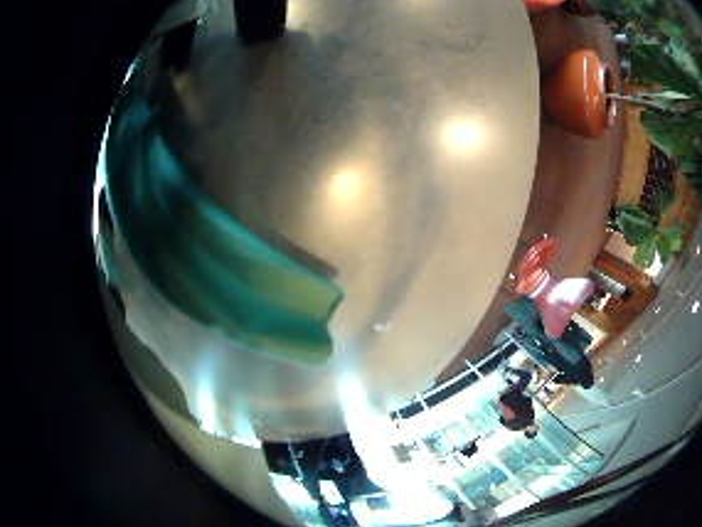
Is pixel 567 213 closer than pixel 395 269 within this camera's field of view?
No

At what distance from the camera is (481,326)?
1.829m

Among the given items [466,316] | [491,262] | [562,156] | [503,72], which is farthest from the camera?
[562,156]

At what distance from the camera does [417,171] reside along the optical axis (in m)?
0.061

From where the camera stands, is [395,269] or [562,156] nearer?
[395,269]

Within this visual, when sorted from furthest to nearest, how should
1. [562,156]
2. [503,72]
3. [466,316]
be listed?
[562,156] > [466,316] > [503,72]

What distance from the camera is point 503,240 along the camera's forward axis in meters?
0.089

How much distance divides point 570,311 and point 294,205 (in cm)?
149.3

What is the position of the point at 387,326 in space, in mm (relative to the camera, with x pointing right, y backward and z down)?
(19, -107, 37)

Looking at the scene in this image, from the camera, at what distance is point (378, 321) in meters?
0.103

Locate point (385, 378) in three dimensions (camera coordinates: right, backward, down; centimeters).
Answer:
(2.1, -14.8, 9.7)

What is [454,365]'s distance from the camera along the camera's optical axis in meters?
2.297

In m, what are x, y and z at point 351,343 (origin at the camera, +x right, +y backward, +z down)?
(-0.002, -0.111, 0.047)

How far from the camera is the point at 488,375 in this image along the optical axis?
237.7cm

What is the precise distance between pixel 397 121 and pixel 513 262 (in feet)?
6.058

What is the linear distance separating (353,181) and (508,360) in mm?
3827

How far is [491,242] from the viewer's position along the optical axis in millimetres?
88

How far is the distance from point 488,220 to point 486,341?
9.814 feet

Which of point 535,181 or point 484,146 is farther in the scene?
point 535,181

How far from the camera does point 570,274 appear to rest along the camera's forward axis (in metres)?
1.820

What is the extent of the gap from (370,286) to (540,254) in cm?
127.2

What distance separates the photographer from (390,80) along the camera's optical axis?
4.2cm

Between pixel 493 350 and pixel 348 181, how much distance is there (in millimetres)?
3780
